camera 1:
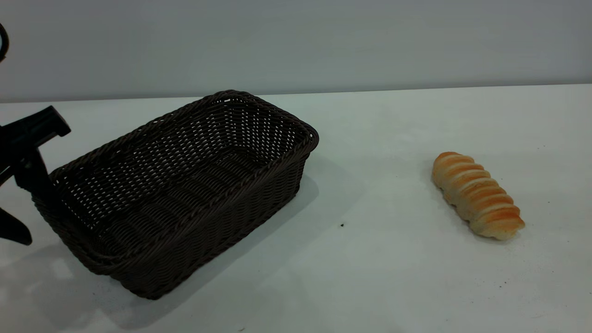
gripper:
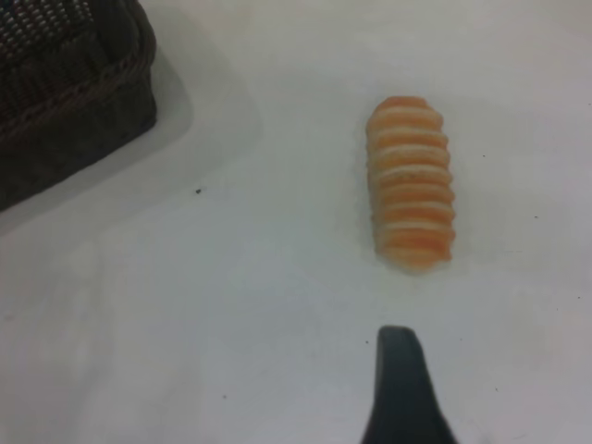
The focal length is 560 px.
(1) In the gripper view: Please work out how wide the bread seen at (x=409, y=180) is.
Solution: 0.06 m
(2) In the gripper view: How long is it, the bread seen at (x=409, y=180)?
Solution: 0.15 m
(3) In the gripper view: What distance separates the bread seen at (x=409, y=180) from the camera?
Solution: 0.43 m
